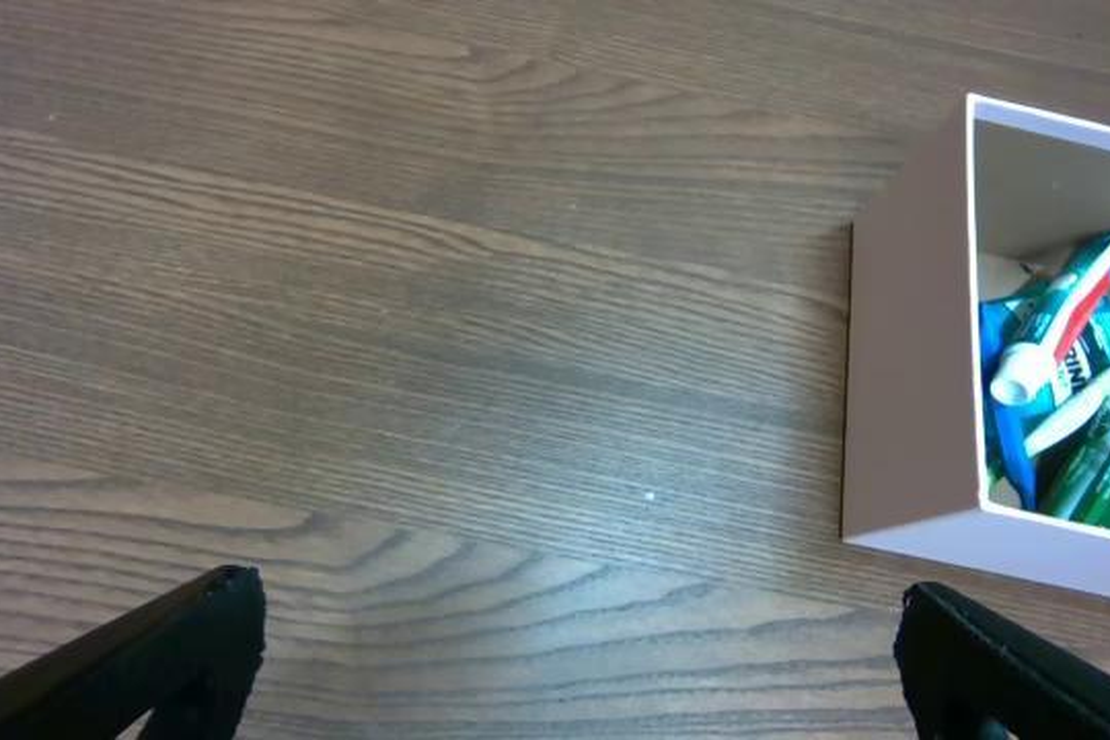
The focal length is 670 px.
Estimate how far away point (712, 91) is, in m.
0.407
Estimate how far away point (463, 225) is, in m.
0.355
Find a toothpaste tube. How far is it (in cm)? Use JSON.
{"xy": [1049, 336], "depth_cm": 28.9}
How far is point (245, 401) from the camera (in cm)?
30.9
